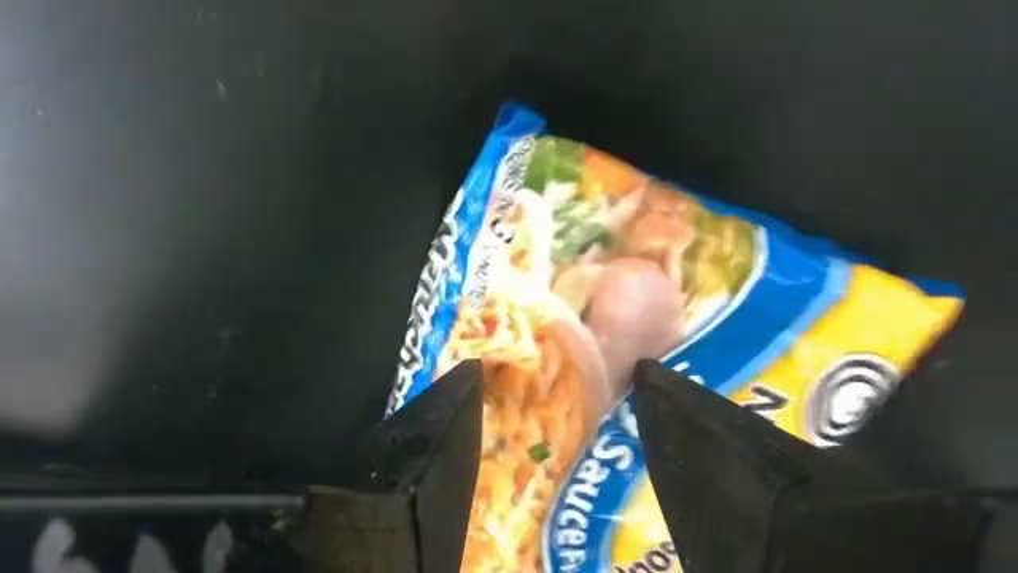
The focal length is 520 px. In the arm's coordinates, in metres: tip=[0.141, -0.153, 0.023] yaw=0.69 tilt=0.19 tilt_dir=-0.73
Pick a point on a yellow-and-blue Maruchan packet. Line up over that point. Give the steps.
Yellow-and-blue Maruchan packet: at (668, 303)
Spot straight below the gripper: (561, 381)
Gap right in the picture ≈ 0.023 m
Gap up in the picture ≈ 0.016 m
Picture right, in the arm's axes = (cos(yaw), sin(yaw)) = (cos(0.69), sin(0.69)) = (0.771, 0.637)
Picture up, in the arm's axes = (-sin(yaw), cos(yaw)) = (-0.637, 0.771)
Move = gap right × picture right + gap up × picture up = 0.023 × (0.771, 0.637) + 0.016 × (-0.637, 0.771) = (0.008, 0.027) m
Goal = tip + move = (0.141, -0.153) + (0.008, 0.027) = (0.149, -0.126) m
Distance to move = √(0.008² + 0.027²) = 0.028 m
Lined up already (within 0.02 m)? 0.028 ≥ 0.02, so no
